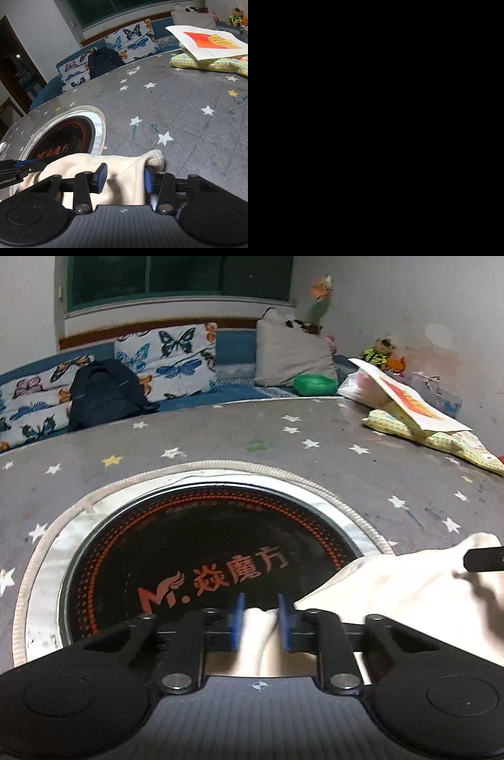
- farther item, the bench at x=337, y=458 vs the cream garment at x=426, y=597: bench
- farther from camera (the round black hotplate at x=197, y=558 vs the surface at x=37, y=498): surface at x=37, y=498
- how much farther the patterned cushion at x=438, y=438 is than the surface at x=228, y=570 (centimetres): 20.0
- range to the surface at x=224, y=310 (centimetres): 199.7
